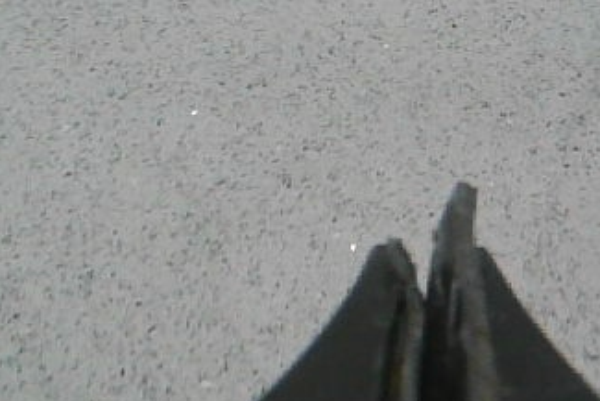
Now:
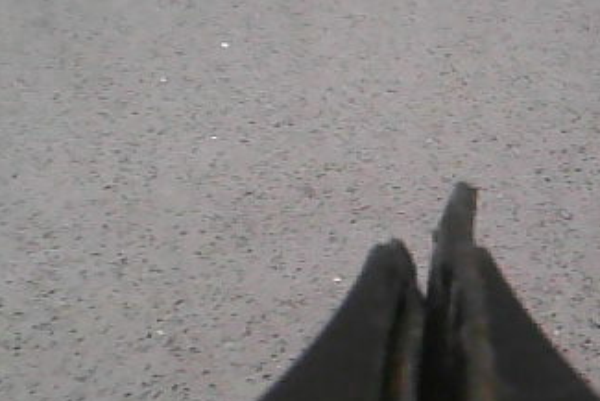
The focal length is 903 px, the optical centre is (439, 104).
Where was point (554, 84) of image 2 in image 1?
[553, 26]
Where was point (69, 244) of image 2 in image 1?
[33, 251]
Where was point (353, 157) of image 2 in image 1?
[334, 131]
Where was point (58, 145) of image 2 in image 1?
[12, 113]
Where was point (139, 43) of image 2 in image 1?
out of view
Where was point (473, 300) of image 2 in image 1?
on the gripper
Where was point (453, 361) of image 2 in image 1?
on the gripper
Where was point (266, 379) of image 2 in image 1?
out of view
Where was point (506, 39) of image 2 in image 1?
out of view
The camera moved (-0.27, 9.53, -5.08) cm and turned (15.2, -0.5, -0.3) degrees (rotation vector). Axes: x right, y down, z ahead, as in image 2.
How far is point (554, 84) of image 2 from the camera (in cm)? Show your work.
In image 1: (553, 26)
Lens distortion: small
Without the rotation = (553, 26) rotated by (-15.2, 0.5, 0.3) degrees = (562, 268)
Shift in y = 268 - 84 = 184 px
Pixels from centre = 268 - 104 = 164 px
Depth = (focal length · move down - pixels from centre · move ahead) / shift = (903 · 9.53 - 164 · (-5.08)) / 184 = (8605.59 - (-833.12)) / 184 = 9438.71 / 184 = 51.3 cm
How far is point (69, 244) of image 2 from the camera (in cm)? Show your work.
In image 1: (33, 251)
Lens distortion: small
Without the rotation = (33, 251) rotated by (-15.2, 0.5, 0.3) degrees = (8, 511)
Shift in y = 511 - 244 = 267 px
Pixels from centre = 511 - 104 = 407 px
Depth = (focal length · move down - pixels from centre · move ahead) / shift = (903 · 9.53 - 407 · (-5.08)) / 267 = (8605.59 - (-2067.56)) / 267 = 10673.15 / 267 = 40.0 cm
